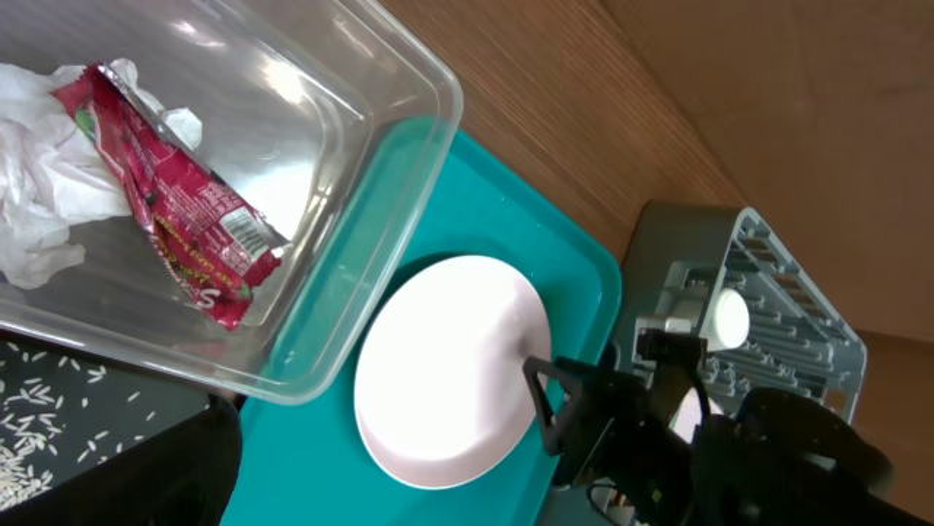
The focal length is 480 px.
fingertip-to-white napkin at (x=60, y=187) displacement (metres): 0.19 left / 0.01 up / 0.14 forward
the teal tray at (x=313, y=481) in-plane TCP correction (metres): 0.11 left / 0.21 down
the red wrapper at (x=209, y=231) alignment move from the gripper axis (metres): 0.14 left / 0.03 down
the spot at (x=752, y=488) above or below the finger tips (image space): below
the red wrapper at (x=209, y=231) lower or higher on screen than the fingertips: higher
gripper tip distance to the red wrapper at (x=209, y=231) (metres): 0.22
